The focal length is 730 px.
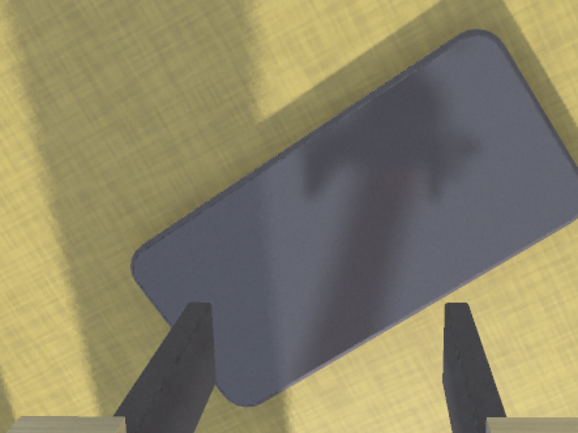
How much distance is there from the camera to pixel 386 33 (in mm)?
235

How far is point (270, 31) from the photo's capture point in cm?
24.1

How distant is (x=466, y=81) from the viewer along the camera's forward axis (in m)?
0.23

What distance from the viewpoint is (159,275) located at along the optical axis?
26.2 cm

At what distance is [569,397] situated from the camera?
257mm

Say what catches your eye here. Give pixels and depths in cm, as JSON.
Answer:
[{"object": "phone", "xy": [368, 218], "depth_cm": 24.4}]

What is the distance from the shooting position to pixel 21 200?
271 mm

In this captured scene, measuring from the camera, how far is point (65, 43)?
9.98 inches

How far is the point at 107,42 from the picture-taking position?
251mm
